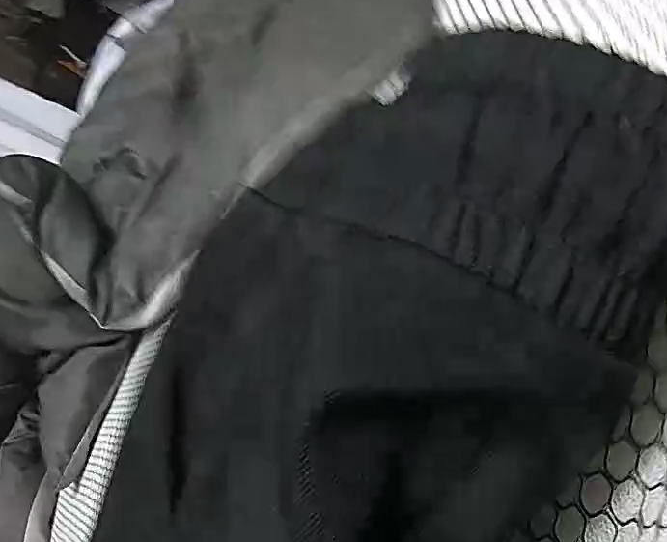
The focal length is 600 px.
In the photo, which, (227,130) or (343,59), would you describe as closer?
(343,59)

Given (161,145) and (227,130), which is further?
(161,145)

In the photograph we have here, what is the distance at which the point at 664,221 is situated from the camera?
0.403ft

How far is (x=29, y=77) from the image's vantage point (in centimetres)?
251.7

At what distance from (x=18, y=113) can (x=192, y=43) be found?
0.890 metres

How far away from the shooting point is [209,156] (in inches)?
18.67

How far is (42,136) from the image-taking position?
1.350 meters

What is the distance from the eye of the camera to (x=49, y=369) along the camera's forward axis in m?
0.586

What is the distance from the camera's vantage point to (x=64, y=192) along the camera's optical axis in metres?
0.614

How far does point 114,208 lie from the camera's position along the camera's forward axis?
0.608 meters

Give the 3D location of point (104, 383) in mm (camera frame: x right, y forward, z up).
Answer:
(-228, 552, -105)

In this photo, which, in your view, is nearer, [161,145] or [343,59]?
[343,59]

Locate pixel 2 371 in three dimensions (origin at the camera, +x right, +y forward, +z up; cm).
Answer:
(-38.9, 61.3, -10.3)

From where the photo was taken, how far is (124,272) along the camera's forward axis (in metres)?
0.544

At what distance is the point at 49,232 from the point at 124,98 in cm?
23.3

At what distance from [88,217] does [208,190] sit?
0.728 feet

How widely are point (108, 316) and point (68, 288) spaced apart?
0.061 metres
